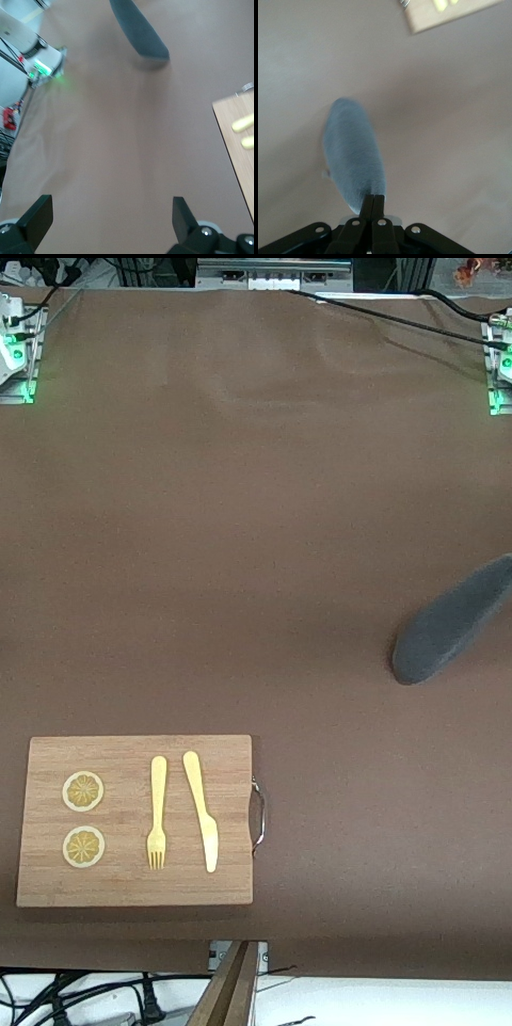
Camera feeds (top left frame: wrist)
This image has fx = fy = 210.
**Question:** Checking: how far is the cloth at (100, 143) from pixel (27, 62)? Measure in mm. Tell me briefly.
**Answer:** Looks like 593 mm.

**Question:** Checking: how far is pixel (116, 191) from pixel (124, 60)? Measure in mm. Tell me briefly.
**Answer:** Looks like 508 mm.

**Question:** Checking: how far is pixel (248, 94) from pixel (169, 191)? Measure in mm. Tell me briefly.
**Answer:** Looks like 329 mm.

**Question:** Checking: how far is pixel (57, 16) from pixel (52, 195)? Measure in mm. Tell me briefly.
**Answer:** Looks like 1094 mm.

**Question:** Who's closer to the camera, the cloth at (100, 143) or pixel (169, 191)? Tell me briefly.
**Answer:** Pixel (169, 191).

